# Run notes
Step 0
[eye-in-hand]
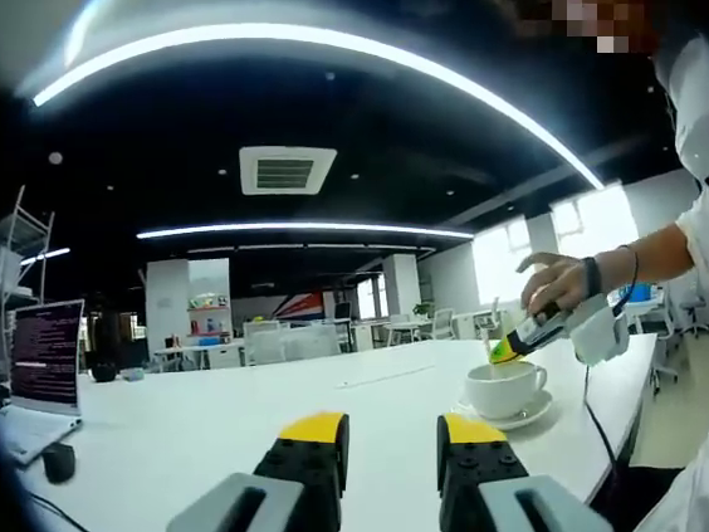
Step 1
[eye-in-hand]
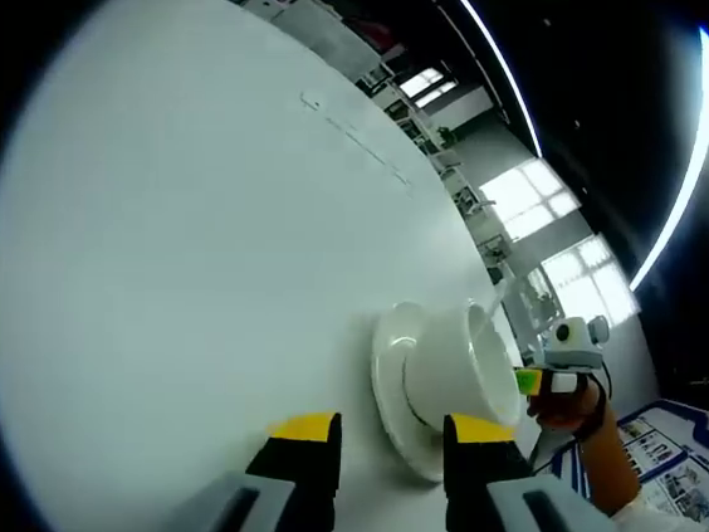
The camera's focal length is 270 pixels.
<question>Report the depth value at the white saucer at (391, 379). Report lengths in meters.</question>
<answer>0.17 metres</answer>
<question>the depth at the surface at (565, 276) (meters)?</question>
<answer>3.71 metres</answer>
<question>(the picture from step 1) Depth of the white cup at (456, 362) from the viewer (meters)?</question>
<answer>0.14 metres</answer>
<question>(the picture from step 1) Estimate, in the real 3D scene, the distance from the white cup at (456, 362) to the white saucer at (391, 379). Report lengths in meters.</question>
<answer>0.05 metres</answer>
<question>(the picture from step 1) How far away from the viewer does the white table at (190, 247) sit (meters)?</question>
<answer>0.12 metres</answer>
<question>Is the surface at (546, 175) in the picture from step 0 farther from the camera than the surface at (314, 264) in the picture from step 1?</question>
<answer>Yes</answer>
